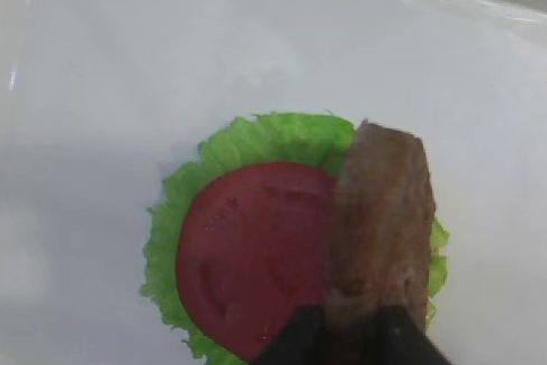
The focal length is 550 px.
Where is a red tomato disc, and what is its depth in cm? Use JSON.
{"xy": [251, 249], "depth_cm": 21.8}
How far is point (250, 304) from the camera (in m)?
0.22
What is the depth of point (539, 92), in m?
0.21
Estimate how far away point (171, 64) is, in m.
0.23
